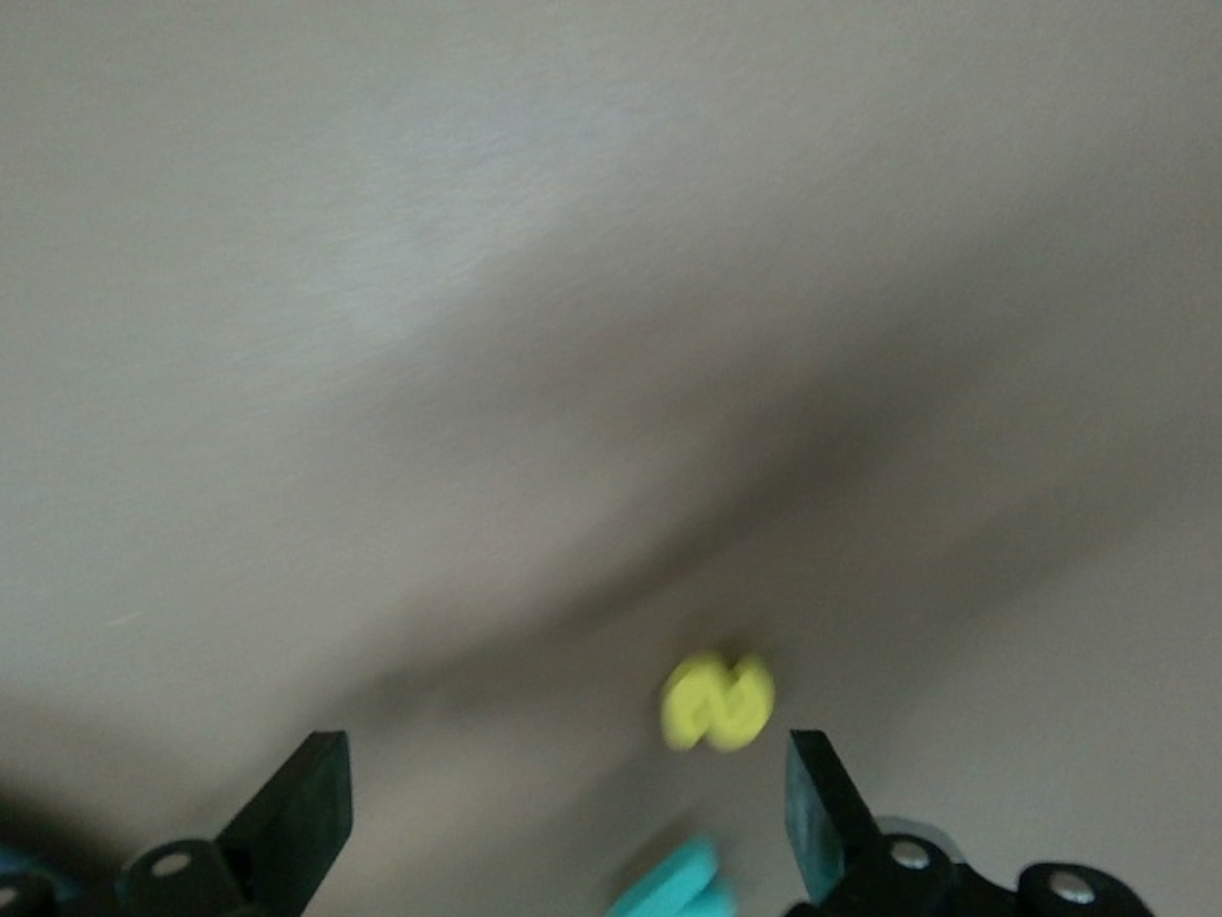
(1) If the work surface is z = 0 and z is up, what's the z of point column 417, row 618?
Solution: 0.000 m.
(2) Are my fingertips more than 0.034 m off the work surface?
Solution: No.
